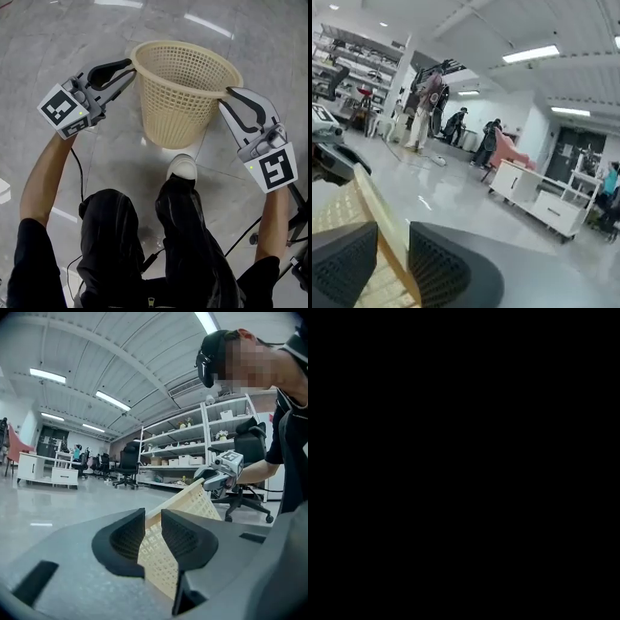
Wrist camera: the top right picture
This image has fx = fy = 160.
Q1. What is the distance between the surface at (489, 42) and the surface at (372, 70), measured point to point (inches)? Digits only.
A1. 111.6

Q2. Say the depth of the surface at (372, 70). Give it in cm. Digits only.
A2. 265.5

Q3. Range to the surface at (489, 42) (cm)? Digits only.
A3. 354.3

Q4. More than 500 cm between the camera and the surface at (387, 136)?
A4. no

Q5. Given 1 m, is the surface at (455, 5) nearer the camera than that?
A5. no

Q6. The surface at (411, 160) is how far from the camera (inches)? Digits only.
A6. 78.7

